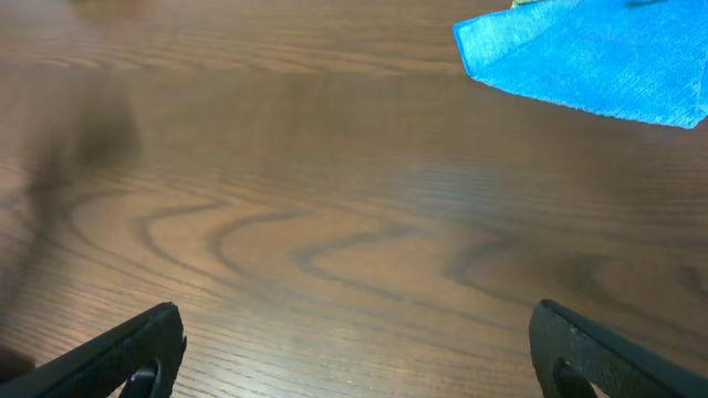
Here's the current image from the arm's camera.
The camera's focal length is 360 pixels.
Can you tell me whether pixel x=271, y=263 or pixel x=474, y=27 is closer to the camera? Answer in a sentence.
Pixel x=271, y=263 is closer.
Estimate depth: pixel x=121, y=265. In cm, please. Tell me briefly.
37.3 cm or so.
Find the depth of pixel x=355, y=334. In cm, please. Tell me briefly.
Somewhere near 30.1 cm.
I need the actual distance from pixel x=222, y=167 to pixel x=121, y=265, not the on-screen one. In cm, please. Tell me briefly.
Close to 14.6 cm.
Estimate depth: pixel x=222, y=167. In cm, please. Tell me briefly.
About 39.9 cm from the camera.
